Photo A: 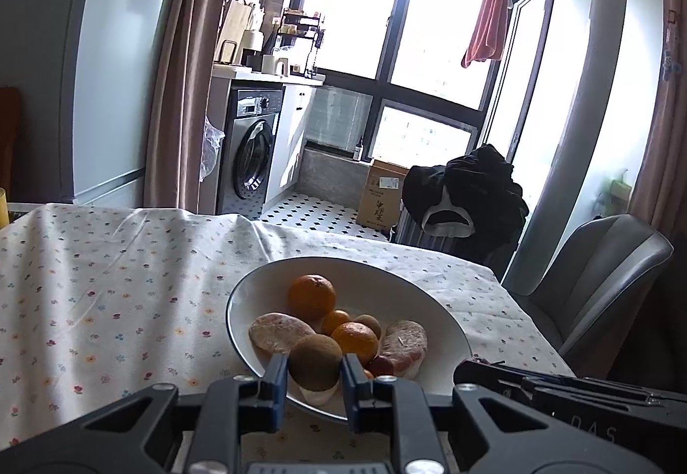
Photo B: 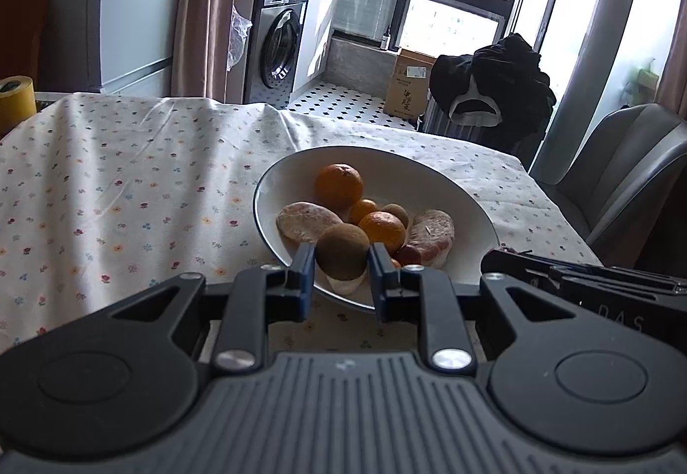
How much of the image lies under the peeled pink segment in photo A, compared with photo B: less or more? Less.
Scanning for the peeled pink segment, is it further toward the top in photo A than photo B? No.
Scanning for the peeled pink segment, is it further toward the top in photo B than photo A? Yes.
